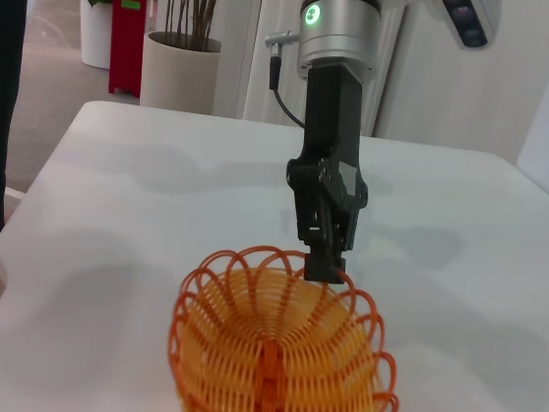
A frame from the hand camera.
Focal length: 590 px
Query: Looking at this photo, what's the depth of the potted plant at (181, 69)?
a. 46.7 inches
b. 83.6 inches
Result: b
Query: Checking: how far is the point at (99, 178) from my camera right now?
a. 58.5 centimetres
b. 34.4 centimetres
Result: a
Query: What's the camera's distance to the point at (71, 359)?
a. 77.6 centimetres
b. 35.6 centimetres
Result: b
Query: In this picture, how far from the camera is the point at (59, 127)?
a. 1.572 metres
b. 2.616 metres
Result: b
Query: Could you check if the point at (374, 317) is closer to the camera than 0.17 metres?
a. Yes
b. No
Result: b
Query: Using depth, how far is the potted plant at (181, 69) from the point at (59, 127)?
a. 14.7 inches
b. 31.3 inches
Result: b
